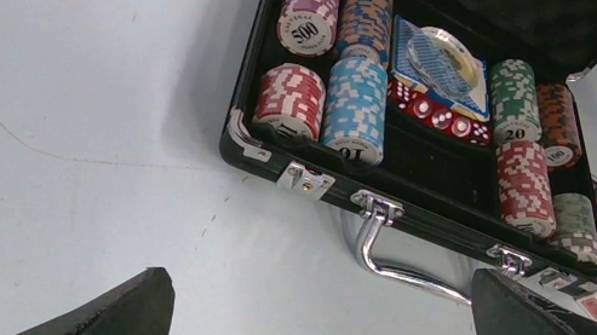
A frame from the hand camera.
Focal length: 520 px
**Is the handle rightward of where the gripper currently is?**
yes

